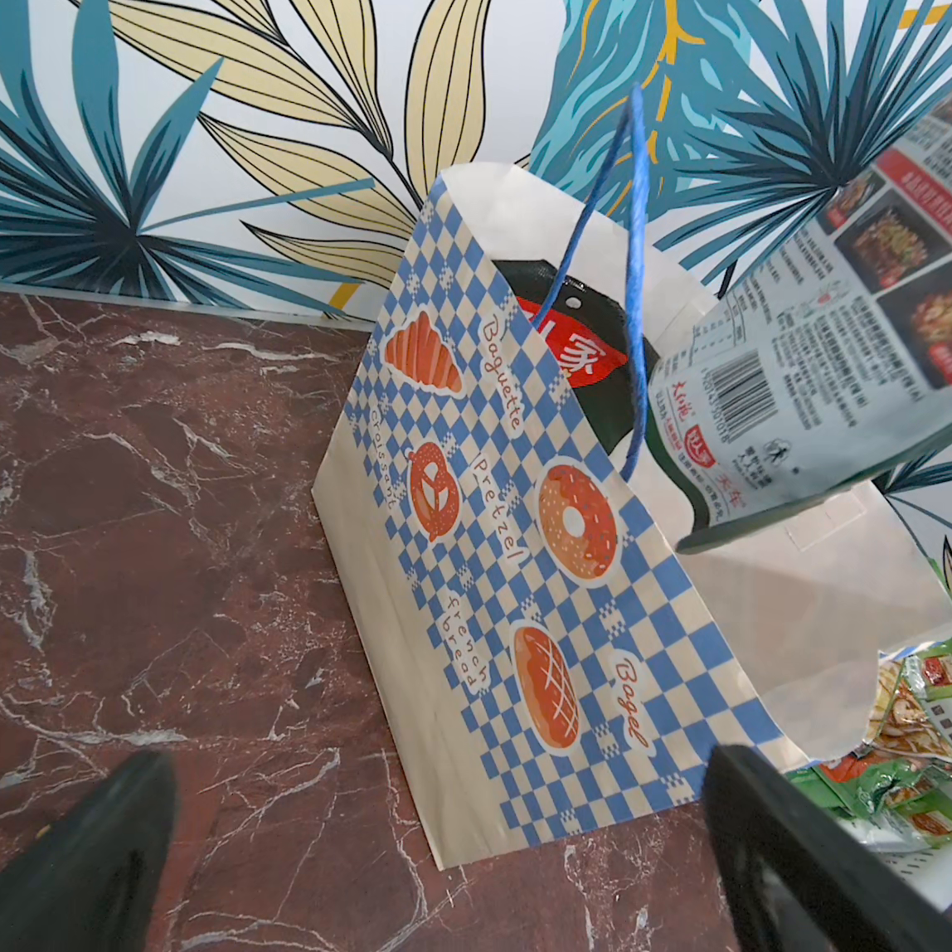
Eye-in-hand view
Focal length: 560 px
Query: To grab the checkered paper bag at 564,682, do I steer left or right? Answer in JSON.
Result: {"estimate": "right"}
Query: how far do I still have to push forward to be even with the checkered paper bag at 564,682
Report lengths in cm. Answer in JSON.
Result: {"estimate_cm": 11.3}
